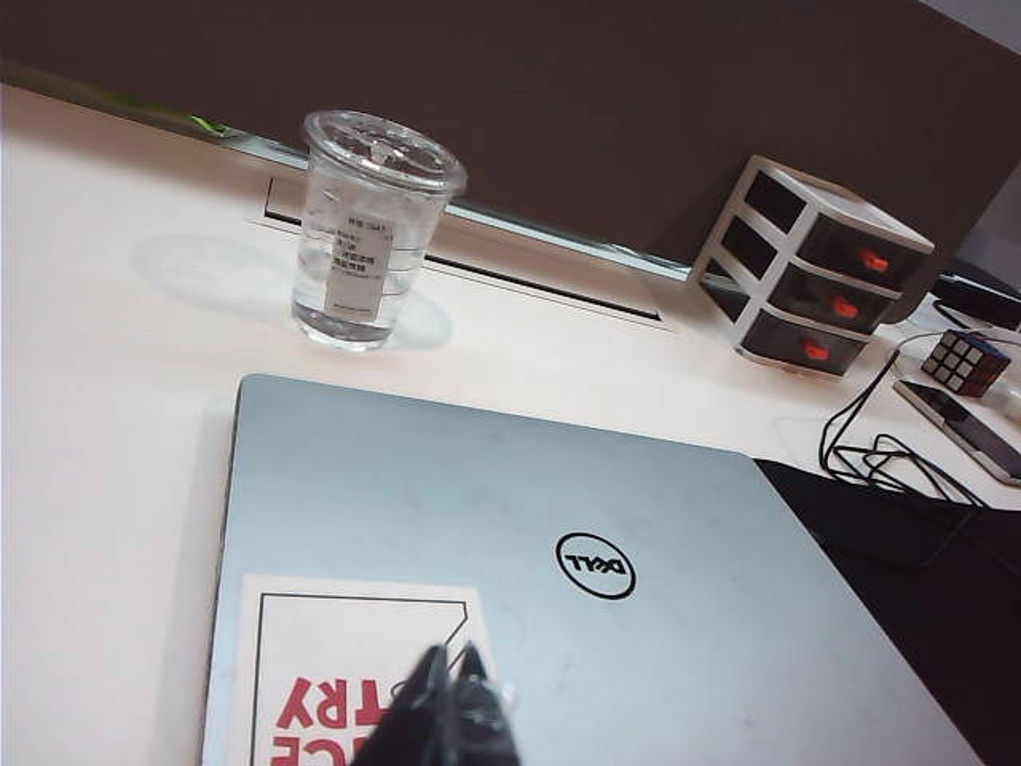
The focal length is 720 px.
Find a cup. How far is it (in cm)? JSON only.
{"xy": [380, 187], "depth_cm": 38.7}
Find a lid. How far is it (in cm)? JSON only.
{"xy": [377, 147], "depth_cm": 40.3}
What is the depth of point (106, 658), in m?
0.235
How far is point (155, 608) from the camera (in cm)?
25.6
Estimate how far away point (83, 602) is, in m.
0.248
